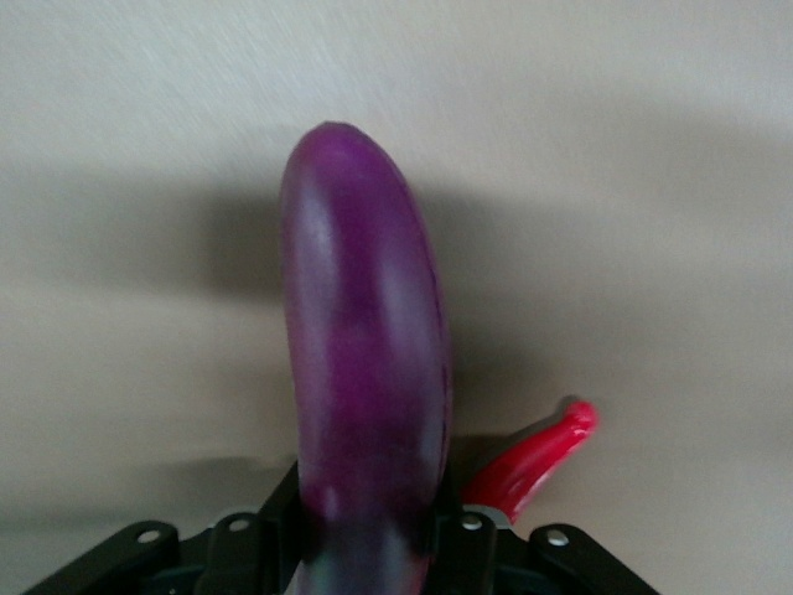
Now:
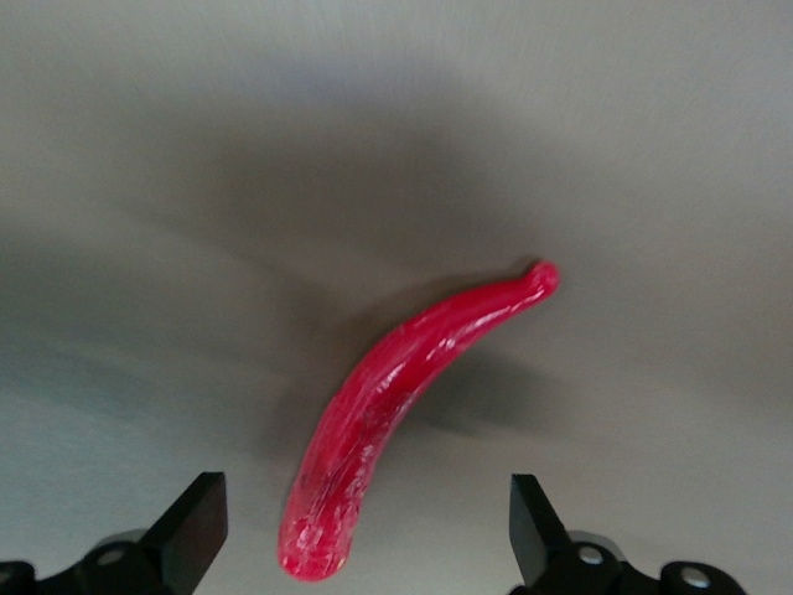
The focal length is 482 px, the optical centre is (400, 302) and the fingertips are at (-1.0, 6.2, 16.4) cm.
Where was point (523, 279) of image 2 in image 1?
[567, 421]
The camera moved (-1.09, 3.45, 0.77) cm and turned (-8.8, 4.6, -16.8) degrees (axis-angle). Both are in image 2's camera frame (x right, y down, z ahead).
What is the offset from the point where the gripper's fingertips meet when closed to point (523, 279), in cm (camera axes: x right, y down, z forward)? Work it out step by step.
Same point in image 1: (567, 421)
Lens distortion: small
Without the rotation = (567, 421) rotated by (8.8, -4.6, 16.8) degrees = (492, 379)
Shift in y = 379 − 279 = 100 px
Pixels from centre = 379 − 302 = 77 px
Depth = (focal length × move down − pixels from centre × move ahead) / shift = (482 × 3.45 − 77 × 0.77) / 100 = (1662.9 − 59.29) / 100 = 1603.61 / 100 = 16.0 cm
Right of the camera = (x − centre x) × depth / focal length = (523 − 400) × 16.0 / 482 = 4.1 cm
Down from the camera = (y − centre y) × depth / focal length = (279 − 302) × 16.0 / 482 = -0.8 cm
From the fingertips = (right, down, depth) − fingertips = (4.1, -0.8, 16.0) − (-1.0, 6.2, 16.4) = (5.1, -7.0, -0.4) cm
Between the fingers? no
